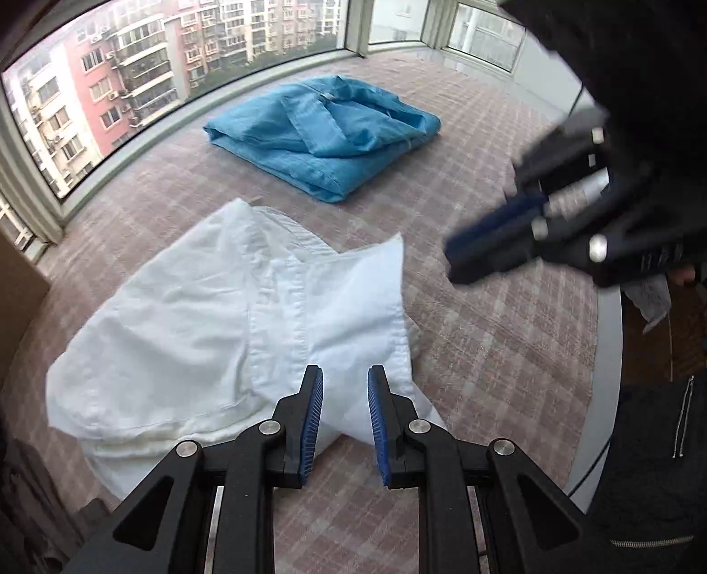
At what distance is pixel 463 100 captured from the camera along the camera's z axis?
0.528 metres

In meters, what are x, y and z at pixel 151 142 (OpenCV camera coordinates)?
(-0.345, -0.257, 0.337)

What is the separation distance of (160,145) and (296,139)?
26.8cm

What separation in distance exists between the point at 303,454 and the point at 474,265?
10.2cm

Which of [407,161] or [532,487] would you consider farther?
[407,161]

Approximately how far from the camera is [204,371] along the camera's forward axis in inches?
6.84

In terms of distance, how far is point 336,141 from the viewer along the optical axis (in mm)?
286

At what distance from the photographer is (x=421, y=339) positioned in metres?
0.231

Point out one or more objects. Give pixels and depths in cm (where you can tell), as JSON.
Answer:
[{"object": "pink checked cover", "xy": [487, 356], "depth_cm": 22.8}, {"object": "blue garment", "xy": [333, 144], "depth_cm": 28.6}, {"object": "white shirt", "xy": [207, 311]}]

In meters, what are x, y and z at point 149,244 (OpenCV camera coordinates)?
(-0.231, -0.052, 0.250)

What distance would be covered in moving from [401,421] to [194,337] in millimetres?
173

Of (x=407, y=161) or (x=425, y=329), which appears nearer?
(x=425, y=329)

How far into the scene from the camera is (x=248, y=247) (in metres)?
0.226

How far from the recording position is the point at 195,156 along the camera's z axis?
32.9cm

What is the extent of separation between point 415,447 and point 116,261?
347 millimetres

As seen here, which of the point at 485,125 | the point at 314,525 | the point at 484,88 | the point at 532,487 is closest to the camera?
the point at 532,487

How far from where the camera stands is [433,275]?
26.3cm

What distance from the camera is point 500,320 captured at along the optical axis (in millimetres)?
247
